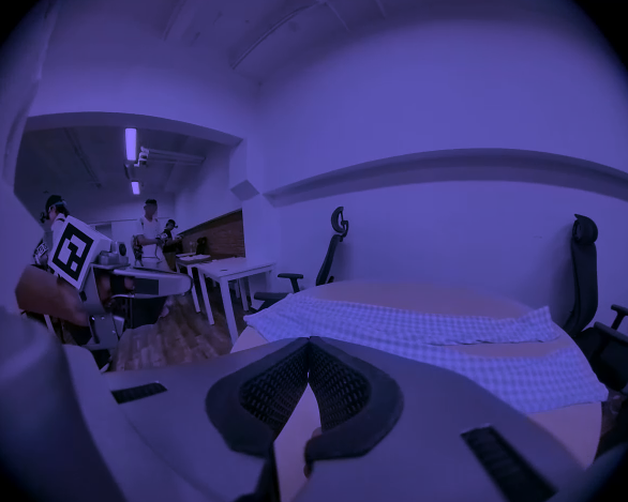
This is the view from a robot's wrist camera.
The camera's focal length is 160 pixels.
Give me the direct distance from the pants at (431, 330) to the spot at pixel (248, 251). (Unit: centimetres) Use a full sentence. In the real scene, the pants at (431, 330) and the spot at pixel (248, 251) are separated by 191.4 cm, point to point.
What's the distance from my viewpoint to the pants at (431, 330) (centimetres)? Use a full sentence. The estimated depth of the pants at (431, 330) from the camera is 35.0 cm.
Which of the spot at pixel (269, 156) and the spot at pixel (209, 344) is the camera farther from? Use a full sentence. In terms of distance to the camera, between the spot at pixel (269, 156) and the spot at pixel (209, 344) the larger belongs to the spot at pixel (269, 156).
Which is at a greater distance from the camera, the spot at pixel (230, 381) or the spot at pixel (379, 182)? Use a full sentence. When the spot at pixel (230, 381) and the spot at pixel (379, 182) are compared by camera distance, the farther is the spot at pixel (379, 182).
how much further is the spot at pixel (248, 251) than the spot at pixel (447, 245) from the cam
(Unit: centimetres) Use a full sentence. The distance from the camera to the spot at pixel (248, 251) exceeds that to the spot at pixel (447, 245) by 99.9 cm.
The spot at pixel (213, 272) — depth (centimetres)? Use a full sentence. Seen from the camera, the spot at pixel (213, 272) lies at a depth of 119.1 cm.
